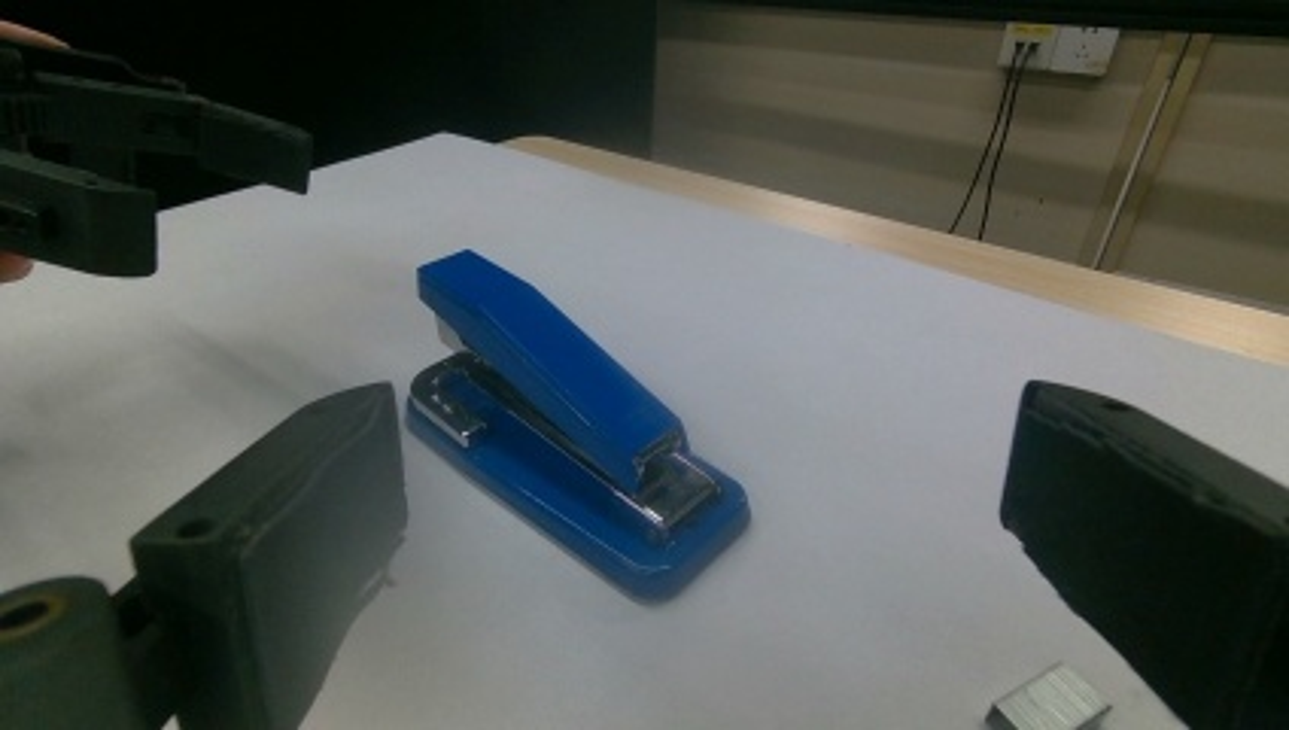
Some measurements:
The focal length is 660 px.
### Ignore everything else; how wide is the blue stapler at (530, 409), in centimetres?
Approximately 5.7 centimetres

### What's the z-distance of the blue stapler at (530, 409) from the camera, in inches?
Approximately 8.7 inches

